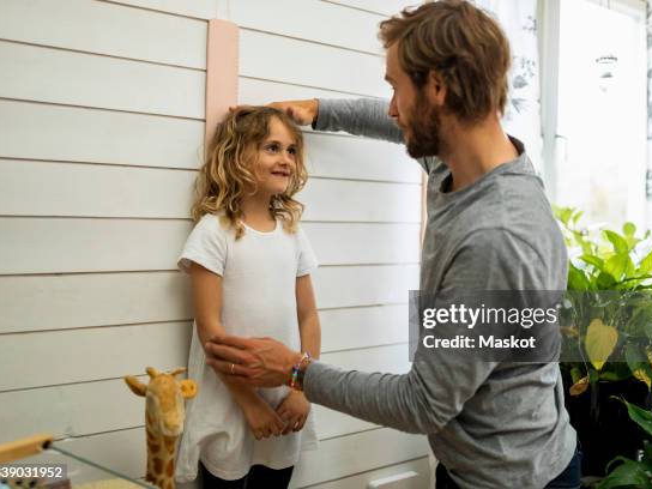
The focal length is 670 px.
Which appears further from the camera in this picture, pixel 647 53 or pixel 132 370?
pixel 647 53

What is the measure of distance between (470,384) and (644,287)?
1.21 m

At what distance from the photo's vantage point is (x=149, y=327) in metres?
1.55

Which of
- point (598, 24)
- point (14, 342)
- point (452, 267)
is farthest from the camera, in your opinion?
point (598, 24)

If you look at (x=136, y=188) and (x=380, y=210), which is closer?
(x=136, y=188)

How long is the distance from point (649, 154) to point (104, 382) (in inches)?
102

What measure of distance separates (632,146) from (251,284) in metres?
2.31

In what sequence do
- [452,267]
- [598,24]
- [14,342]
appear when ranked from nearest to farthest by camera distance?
[452,267] → [14,342] → [598,24]

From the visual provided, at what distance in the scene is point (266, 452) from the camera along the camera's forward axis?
5.26ft

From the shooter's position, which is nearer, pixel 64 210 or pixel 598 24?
pixel 64 210

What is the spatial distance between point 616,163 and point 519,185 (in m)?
2.18

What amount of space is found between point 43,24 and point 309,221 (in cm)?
79

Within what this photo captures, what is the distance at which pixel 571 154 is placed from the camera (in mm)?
2911

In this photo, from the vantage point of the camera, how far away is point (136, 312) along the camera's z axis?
1.53 metres

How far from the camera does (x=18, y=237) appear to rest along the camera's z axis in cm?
138

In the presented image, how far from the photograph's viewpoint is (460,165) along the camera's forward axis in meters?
1.26

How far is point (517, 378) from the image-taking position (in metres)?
1.22

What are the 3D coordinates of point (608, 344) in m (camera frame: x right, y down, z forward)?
(0.83, 0.29, 1.94)

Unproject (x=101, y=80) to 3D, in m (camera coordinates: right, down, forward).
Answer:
(-0.49, -0.35, 1.46)

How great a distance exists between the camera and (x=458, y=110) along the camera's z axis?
47.8 inches

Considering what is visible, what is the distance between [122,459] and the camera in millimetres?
1524

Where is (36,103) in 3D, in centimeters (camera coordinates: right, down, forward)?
(-60, -29, 139)

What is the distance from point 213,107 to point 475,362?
2.89ft
